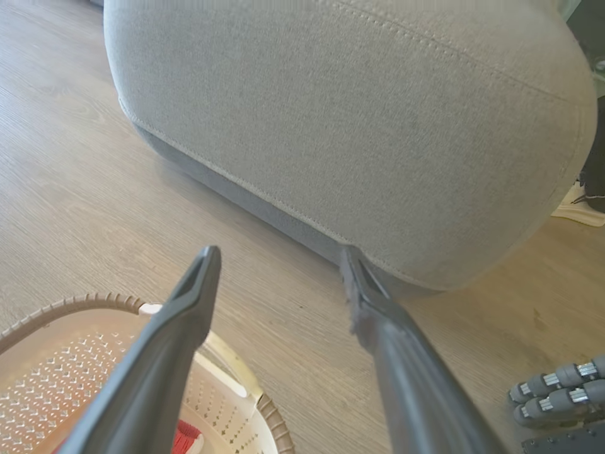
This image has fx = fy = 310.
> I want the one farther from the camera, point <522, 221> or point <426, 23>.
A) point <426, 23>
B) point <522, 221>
B) point <522, 221>
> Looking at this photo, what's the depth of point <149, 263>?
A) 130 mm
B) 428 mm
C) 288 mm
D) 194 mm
B) 428 mm
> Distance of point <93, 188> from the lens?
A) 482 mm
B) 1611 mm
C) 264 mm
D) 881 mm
A) 482 mm
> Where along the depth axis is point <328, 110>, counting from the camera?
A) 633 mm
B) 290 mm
B) 290 mm
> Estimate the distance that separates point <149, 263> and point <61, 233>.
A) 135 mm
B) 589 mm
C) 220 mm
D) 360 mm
A) 135 mm
